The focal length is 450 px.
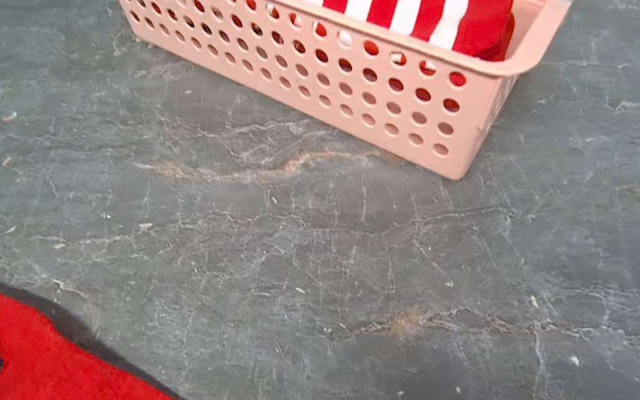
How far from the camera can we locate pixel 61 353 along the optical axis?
209mm

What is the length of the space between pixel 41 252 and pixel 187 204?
0.08 m

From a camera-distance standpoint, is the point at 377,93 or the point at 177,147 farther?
the point at 177,147

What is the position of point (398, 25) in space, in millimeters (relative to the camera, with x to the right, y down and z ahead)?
(51, -105, 295)

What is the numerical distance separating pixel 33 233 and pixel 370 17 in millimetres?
239

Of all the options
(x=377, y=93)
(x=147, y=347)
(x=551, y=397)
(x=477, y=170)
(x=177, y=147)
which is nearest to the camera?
(x=551, y=397)

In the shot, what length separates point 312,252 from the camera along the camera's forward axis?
0.801ft

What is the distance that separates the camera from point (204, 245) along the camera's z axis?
24.9 cm

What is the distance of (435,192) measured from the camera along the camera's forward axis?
264mm

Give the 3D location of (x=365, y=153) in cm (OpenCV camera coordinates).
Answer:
(2.9, -2.7, 28.3)

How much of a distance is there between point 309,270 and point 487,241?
9.8 cm

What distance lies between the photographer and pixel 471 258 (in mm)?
238

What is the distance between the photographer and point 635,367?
0.20m

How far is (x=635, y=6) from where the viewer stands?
1.181 feet

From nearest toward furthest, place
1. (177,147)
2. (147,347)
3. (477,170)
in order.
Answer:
(147,347), (477,170), (177,147)

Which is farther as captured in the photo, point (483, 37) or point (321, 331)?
point (483, 37)

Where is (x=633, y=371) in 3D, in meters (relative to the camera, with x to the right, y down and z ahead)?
(0.144, 0.074, 0.202)

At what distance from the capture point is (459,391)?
200 mm

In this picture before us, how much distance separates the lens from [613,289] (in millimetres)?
224

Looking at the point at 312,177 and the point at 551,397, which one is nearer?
the point at 551,397

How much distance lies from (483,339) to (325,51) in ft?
0.52

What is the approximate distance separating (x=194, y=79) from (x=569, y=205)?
260 mm

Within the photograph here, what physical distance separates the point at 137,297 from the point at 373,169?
0.15 meters
